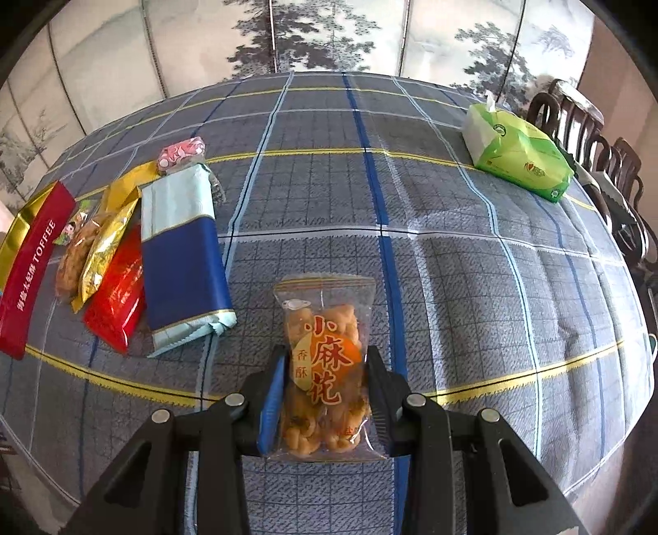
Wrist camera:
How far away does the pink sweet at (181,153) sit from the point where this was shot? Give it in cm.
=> 19.6
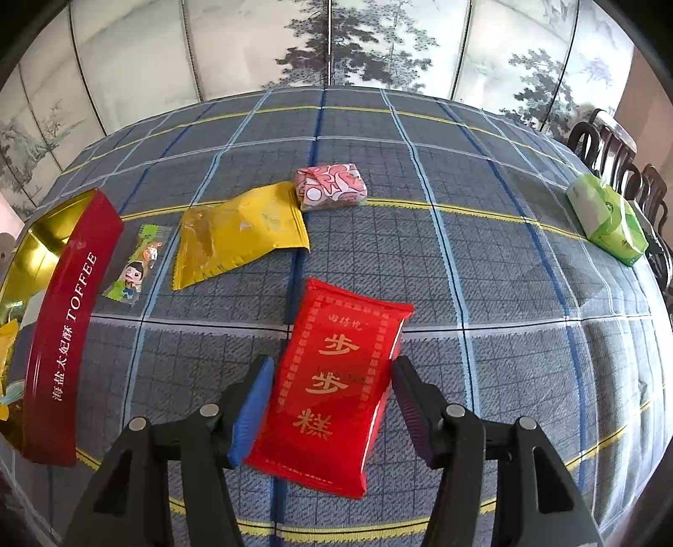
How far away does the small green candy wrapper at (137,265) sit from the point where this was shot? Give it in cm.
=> 14.5
